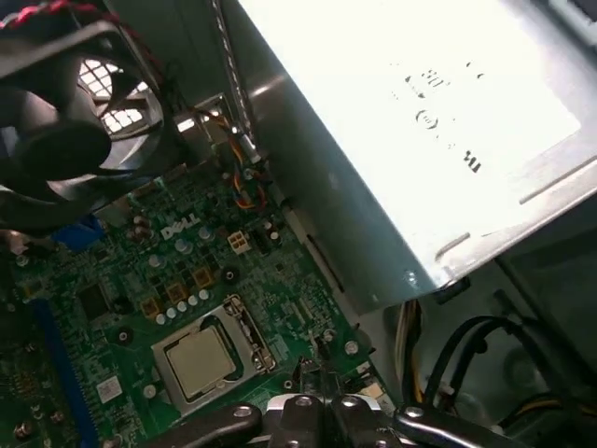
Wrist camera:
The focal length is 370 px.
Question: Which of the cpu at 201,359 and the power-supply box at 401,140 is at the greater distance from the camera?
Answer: the cpu

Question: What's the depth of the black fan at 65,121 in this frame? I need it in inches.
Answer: 5.8 in

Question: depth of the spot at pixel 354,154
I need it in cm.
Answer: 10.7 cm

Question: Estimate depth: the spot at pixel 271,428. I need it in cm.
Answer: 9.9 cm

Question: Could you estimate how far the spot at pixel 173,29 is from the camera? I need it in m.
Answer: 0.171 m

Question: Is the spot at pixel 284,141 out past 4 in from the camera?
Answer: yes

